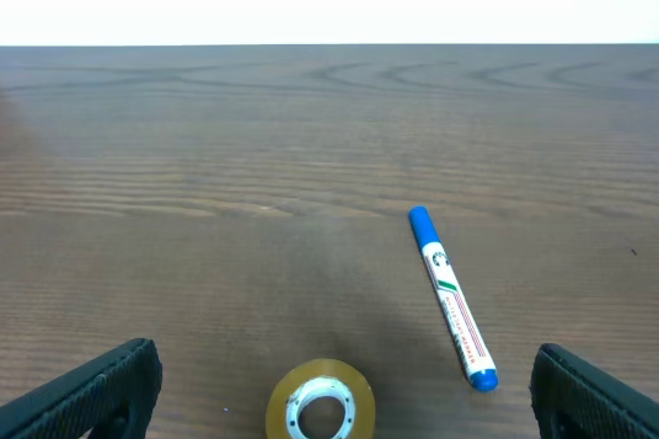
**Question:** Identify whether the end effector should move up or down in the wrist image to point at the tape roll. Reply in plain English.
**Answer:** The gripper, to aim squarely at the tape roll, must move in the image down.

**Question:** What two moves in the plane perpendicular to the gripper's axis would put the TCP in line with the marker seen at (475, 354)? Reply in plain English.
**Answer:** Aligning the claw with the marker seen at (475, 354) in the gripper's own frame takes 7.6 cm right and 9.5 cm down.

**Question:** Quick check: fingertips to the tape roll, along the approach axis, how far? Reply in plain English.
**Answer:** Counting only the direction the gripper points, the tape roll is ahead of the jaw tips by 8.5 cm.

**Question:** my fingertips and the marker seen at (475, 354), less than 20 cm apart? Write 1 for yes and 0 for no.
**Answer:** 1

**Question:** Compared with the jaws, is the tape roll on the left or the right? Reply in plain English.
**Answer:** For alignment with the tape roll, the direction of travel is left.

